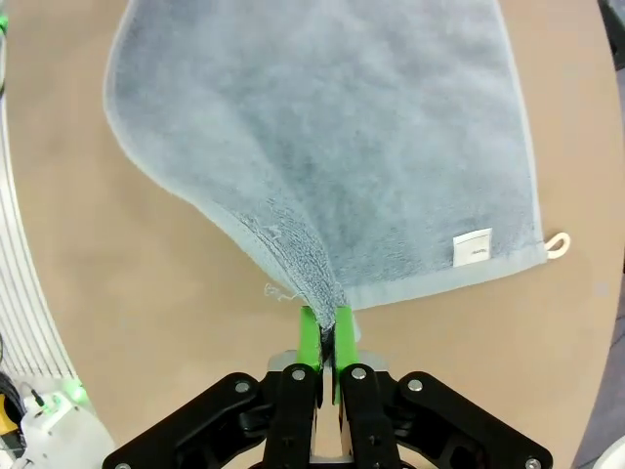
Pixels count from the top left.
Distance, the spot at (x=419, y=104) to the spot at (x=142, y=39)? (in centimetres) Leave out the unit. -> 22.5
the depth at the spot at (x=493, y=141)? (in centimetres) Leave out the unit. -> 24.6
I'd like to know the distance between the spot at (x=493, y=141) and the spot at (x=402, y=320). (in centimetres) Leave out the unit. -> 16.3
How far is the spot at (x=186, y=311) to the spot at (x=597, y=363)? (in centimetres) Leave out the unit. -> 44.5
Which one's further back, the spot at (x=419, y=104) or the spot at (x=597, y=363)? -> spot at (x=597, y=363)
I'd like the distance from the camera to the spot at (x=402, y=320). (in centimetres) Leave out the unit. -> 28.3
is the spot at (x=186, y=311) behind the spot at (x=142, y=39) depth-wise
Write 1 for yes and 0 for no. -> 1
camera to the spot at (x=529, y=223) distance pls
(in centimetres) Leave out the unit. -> 26.1
